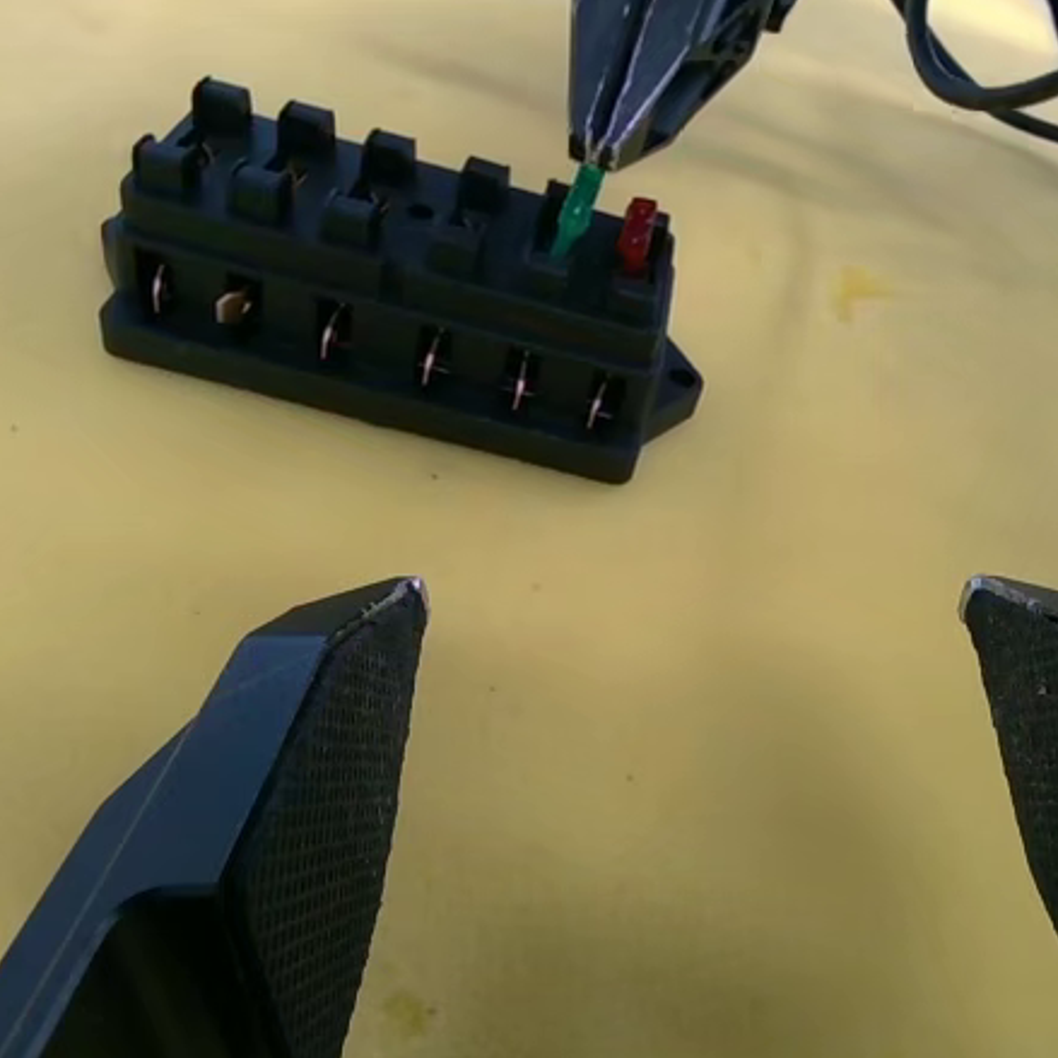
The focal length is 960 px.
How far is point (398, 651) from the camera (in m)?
0.097
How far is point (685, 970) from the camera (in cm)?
11.8
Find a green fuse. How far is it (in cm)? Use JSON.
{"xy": [574, 215], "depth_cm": 16.7}
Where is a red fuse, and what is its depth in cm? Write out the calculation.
Location: (635, 244)
Edges: (629, 273), (642, 199)
Span in the image = sqrt((642 - 629)^2 + (273 - 199)^2) = 75 px
True span: about 1.4 cm
Depth = focal length * true span / span in the image = 960 * 1.4 / 75 = 17.9 cm
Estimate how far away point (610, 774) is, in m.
0.134
